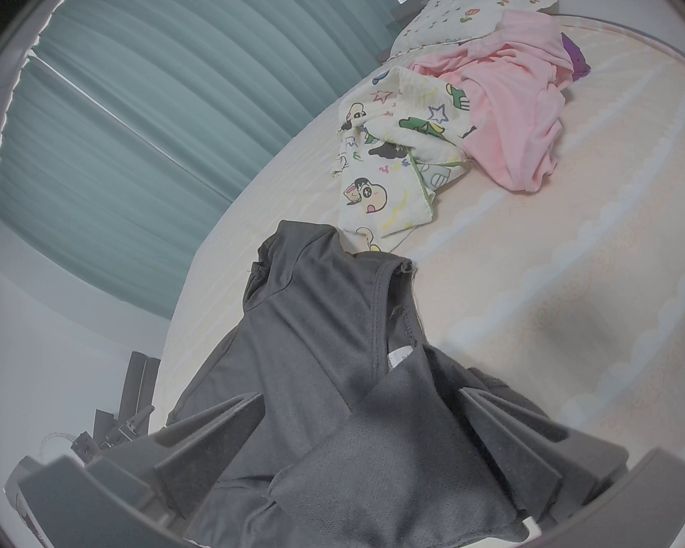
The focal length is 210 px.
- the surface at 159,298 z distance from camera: 1952 mm
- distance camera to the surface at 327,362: 154 mm
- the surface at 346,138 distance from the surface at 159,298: 2699 mm
